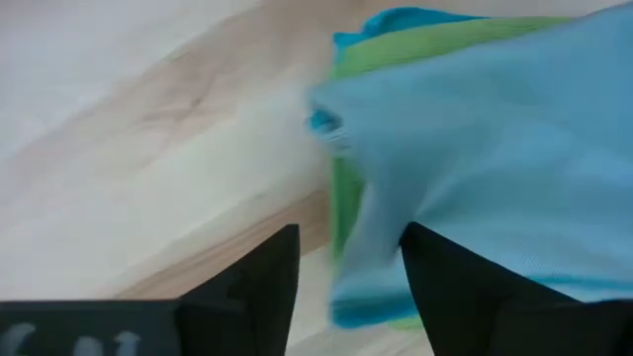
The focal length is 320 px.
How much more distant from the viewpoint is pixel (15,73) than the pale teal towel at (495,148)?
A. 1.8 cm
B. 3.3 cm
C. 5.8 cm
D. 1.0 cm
B
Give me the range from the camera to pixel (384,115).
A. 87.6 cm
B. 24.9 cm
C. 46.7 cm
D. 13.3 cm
D
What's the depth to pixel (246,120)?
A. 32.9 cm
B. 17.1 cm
B
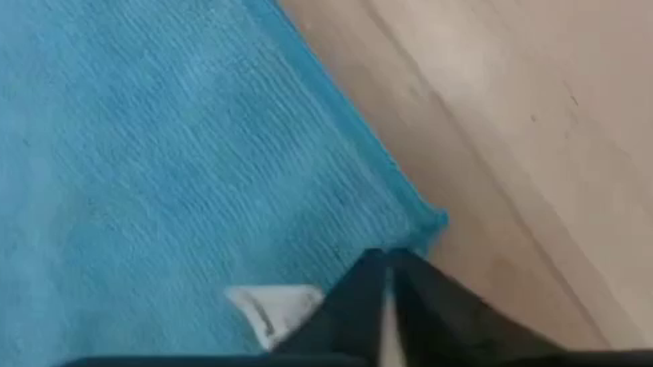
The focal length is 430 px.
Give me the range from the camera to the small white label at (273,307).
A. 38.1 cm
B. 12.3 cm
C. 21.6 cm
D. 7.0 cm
B
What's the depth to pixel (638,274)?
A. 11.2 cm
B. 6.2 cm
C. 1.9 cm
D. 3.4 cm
A
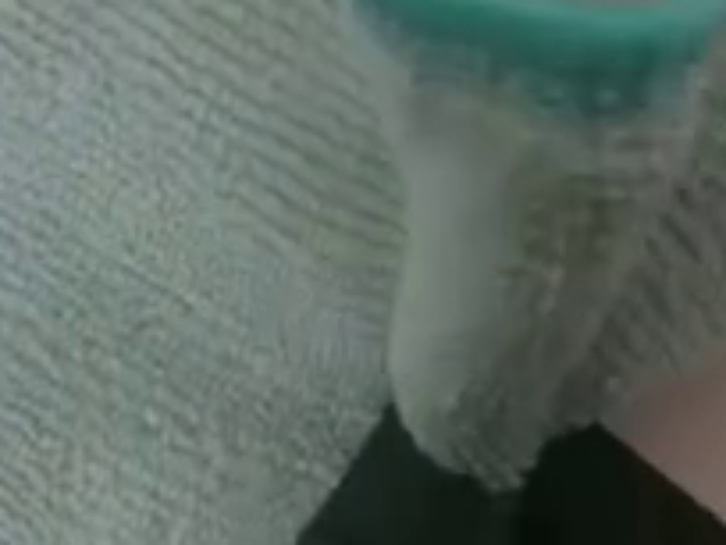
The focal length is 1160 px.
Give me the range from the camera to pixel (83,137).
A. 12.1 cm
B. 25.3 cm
A
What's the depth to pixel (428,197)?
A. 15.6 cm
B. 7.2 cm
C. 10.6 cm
C
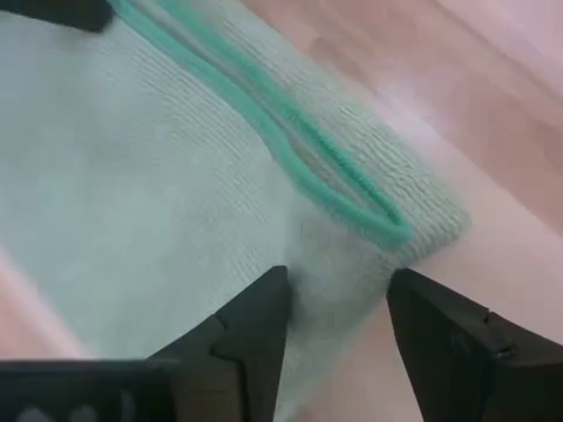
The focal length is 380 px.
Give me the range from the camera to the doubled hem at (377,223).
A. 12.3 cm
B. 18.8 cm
A
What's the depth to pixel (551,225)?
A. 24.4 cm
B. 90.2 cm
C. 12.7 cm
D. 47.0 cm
C
